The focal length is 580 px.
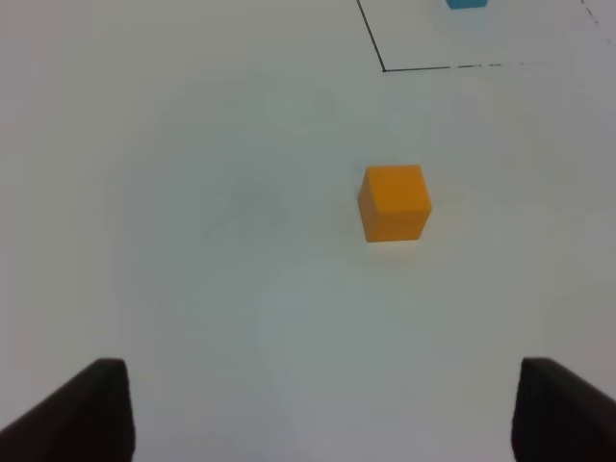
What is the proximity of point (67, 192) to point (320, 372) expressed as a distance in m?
0.206

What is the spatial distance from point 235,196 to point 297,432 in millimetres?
167

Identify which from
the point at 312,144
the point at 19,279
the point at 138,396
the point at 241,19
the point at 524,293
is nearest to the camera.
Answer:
the point at 138,396

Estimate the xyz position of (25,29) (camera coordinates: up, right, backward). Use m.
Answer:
(0.170, -0.238, -0.486)

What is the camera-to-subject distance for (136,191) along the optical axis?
0.399 meters

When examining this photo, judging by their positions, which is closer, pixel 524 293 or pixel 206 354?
pixel 206 354

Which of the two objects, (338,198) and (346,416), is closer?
(346,416)

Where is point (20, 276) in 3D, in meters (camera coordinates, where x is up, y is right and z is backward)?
(-0.025, -0.174, -0.351)

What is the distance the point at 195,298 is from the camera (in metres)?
0.356

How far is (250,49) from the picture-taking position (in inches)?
19.73

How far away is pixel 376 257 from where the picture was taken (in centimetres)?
38.9

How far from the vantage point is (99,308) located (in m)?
0.344

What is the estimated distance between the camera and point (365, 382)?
1.106ft

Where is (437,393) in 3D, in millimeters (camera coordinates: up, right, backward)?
(-91, 72, -338)

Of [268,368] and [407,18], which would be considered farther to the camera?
[407,18]

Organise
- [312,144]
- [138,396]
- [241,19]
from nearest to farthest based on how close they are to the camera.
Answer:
1. [138,396]
2. [312,144]
3. [241,19]

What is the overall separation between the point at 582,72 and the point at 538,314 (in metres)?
0.271

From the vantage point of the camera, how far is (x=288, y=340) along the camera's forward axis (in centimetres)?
34.7

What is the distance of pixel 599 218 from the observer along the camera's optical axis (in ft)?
1.419

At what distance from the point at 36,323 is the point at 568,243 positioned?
1.146ft

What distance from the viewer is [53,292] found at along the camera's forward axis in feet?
1.139

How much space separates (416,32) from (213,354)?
36.1 centimetres

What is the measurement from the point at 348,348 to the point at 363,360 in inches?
0.43
